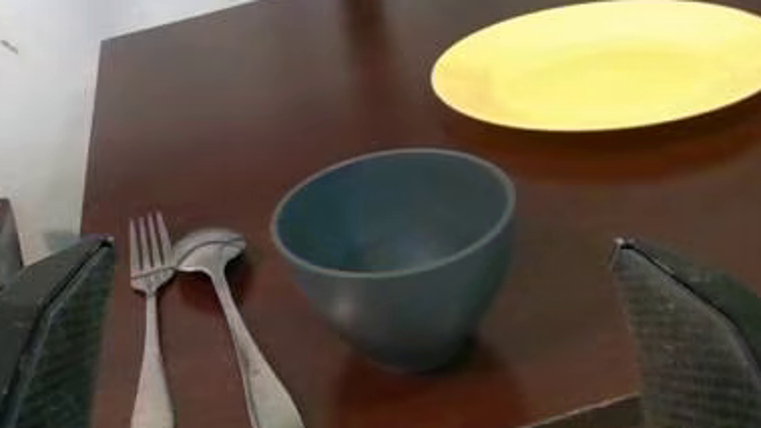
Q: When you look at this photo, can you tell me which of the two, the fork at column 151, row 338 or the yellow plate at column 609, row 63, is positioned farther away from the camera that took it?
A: yellow plate
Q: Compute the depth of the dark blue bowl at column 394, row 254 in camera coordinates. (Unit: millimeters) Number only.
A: 343
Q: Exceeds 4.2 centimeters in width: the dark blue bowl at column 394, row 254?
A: yes
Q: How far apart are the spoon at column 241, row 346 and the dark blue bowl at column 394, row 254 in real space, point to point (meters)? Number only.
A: 0.075
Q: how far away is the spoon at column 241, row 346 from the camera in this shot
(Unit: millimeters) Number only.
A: 342
